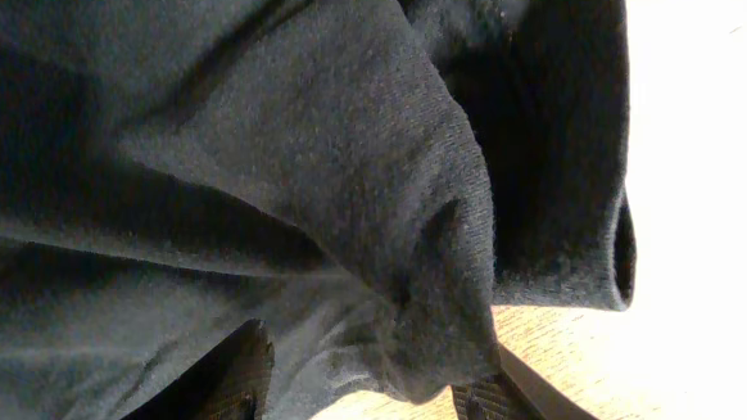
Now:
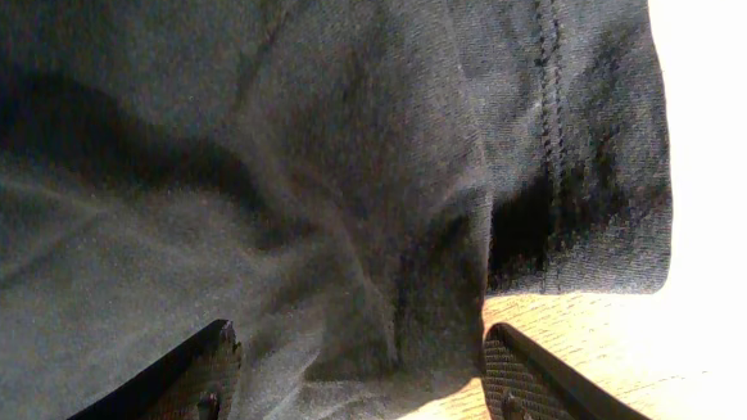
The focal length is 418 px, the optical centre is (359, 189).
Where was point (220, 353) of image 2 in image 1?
on the gripper
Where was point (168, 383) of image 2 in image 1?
on the gripper
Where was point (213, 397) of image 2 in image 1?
on the gripper
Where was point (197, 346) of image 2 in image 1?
on the gripper
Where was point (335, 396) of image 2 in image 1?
out of view
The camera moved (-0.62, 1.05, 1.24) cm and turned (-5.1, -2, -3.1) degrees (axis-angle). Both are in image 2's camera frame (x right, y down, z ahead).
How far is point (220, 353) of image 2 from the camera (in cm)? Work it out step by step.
Match in image 1: it moves with the camera, so can't triangulate
Depth by eye ≈ 8.8 cm
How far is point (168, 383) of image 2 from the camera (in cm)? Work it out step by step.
Match in image 1: it moves with the camera, so can't triangulate
Depth by eye ≈ 6.5 cm
